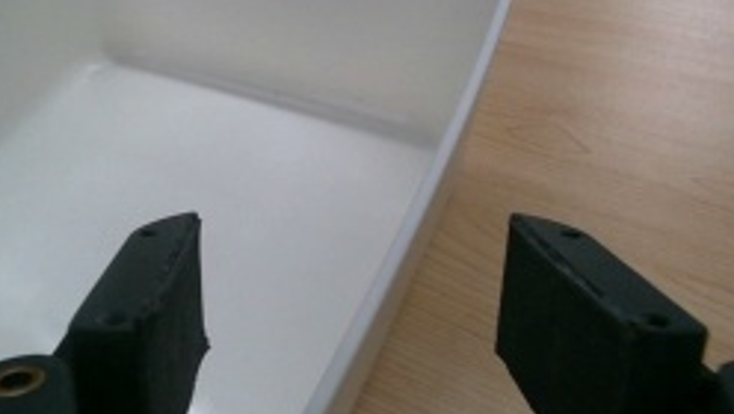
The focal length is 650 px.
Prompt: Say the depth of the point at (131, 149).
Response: 25.6 centimeters

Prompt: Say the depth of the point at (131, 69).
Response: 28.8 centimeters

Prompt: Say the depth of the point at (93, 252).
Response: 22.3 centimeters

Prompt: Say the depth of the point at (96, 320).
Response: 6.9 centimeters

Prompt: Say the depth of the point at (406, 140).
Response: 25.9 centimeters

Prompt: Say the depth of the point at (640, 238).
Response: 23.3 centimeters

